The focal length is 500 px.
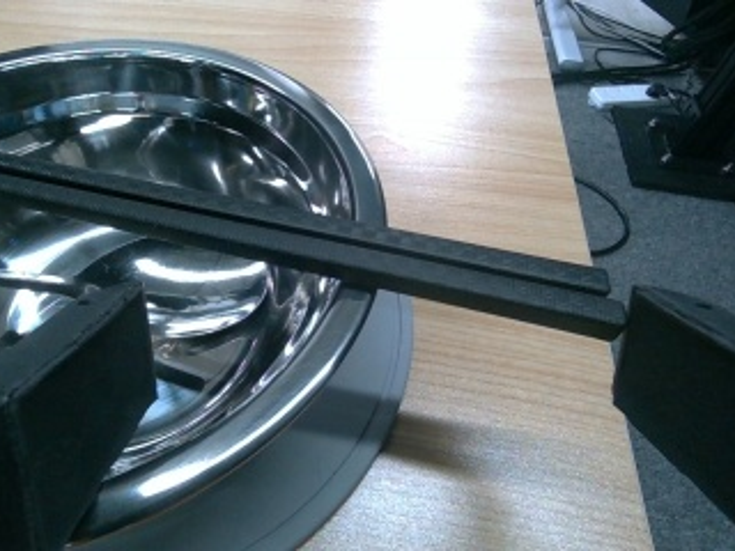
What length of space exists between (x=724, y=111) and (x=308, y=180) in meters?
1.379

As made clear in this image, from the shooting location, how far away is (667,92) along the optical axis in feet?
4.669

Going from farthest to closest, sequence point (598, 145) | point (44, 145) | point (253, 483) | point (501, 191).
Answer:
1. point (598, 145)
2. point (501, 191)
3. point (44, 145)
4. point (253, 483)

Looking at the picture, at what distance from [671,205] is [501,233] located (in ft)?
3.965

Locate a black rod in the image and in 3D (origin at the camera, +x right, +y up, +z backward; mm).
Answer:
(233, 230), at (-26, 9, -95)

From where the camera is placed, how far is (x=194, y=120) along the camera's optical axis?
15.0 centimetres

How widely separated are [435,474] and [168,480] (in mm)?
73

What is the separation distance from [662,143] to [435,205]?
1.344 m

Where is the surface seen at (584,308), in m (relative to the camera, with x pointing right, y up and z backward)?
(0.034, -0.005, -0.080)

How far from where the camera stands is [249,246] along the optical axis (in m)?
0.095

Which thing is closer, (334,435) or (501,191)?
(334,435)

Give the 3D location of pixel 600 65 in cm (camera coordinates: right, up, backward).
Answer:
(70.2, 63.6, -154.2)

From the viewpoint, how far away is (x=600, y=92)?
4.678ft

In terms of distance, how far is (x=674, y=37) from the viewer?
58.92 inches

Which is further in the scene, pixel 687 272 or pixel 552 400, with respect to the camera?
pixel 687 272

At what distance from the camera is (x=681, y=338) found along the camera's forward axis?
0.267ft

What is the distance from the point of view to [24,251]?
0.136 meters

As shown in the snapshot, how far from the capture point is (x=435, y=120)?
21.9 cm
